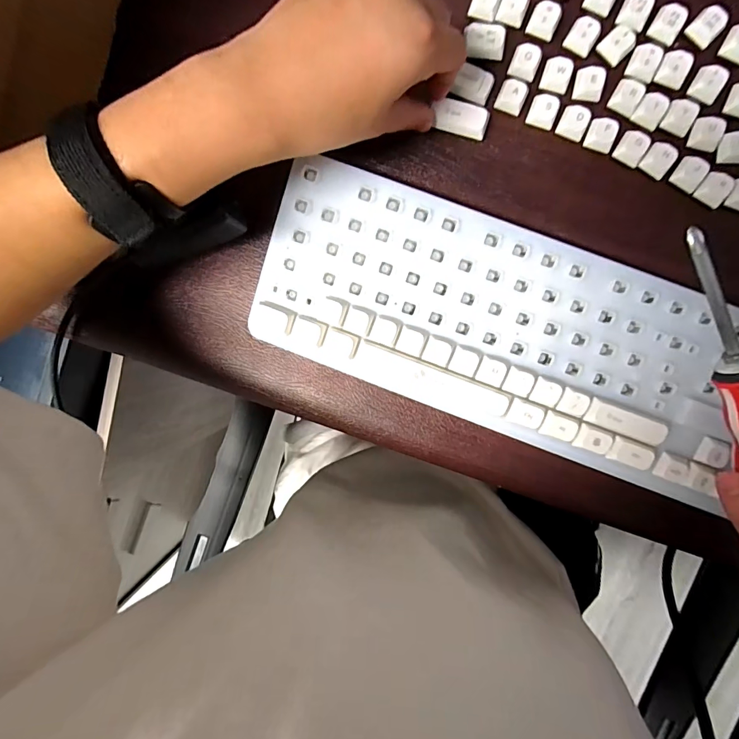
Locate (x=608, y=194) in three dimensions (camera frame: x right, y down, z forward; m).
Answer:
(0.157, -0.115, 0.272)

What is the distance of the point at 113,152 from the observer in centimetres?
18.0

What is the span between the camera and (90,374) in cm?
48.2

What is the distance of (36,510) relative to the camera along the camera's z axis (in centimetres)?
21.1

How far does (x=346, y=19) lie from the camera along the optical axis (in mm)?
185

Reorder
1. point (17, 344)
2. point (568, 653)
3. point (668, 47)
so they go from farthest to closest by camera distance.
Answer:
point (17, 344), point (668, 47), point (568, 653)

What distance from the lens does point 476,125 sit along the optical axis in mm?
266

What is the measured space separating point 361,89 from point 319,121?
24 millimetres

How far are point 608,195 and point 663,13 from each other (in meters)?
0.107

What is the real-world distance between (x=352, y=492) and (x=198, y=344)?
0.166 meters

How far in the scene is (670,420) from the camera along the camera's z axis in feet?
0.874

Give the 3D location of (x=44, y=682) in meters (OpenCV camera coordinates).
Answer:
(-0.122, 0.118, 0.155)

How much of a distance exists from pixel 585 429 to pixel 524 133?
0.199m

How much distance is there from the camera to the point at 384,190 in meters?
0.264

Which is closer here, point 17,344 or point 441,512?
point 441,512

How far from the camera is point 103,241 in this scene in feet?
0.687

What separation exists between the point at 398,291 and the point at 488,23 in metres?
0.178

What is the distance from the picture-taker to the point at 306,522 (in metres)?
0.275

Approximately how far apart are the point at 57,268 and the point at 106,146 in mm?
64

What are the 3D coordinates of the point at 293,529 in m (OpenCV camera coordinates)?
(-0.049, 0.103, 0.266)

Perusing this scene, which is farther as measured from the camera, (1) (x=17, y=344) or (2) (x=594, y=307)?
(1) (x=17, y=344)

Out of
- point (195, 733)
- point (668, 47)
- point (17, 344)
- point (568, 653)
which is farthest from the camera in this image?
point (17, 344)

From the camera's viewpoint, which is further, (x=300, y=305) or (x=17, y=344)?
(x=17, y=344)
